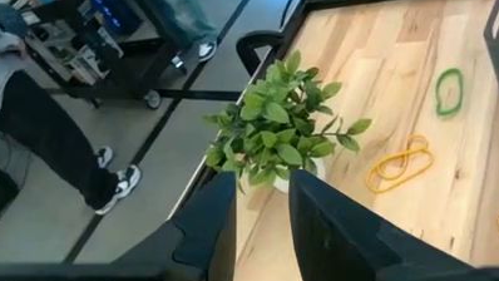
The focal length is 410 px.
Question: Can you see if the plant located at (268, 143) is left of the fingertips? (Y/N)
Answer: N.

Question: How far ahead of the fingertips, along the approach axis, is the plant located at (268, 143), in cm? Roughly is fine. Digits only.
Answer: 26

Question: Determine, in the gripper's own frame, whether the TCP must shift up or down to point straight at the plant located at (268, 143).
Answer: down

